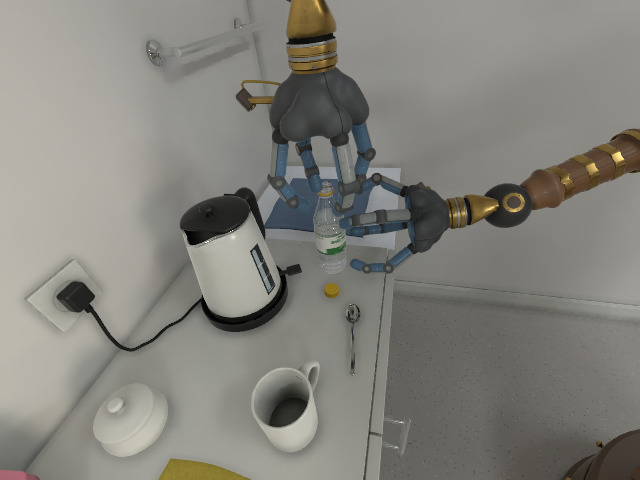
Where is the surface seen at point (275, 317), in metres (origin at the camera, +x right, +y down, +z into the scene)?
(-0.089, 0.155, 0.606)

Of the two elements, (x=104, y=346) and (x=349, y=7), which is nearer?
(x=104, y=346)

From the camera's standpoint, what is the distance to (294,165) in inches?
50.00

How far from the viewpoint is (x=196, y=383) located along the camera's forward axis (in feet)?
1.697

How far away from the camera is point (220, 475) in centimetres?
41.3

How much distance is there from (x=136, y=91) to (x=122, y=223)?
254 millimetres

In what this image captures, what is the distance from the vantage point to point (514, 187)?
0.530 metres

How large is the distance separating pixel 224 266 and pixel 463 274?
1.260 meters

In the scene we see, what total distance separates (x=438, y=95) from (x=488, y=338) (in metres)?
1.066

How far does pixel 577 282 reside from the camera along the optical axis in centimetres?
131.7

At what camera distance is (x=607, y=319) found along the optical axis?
138.8 cm

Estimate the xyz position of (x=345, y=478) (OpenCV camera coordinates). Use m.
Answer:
(0.033, 0.313, 0.398)

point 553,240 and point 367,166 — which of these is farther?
point 553,240

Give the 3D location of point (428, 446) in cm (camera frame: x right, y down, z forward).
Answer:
(38.8, 73.9, 108.6)

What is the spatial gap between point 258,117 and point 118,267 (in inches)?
28.15

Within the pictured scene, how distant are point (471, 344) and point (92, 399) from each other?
1376 millimetres

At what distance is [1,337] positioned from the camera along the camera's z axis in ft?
1.336

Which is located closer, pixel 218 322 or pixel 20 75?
pixel 20 75

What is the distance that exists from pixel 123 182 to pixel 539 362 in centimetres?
159.4

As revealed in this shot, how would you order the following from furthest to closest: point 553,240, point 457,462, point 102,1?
point 553,240 > point 457,462 > point 102,1

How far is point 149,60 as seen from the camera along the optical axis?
1.983 feet

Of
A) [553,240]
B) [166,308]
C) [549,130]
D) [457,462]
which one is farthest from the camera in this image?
[553,240]

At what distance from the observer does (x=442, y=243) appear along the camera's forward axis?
1.351 metres
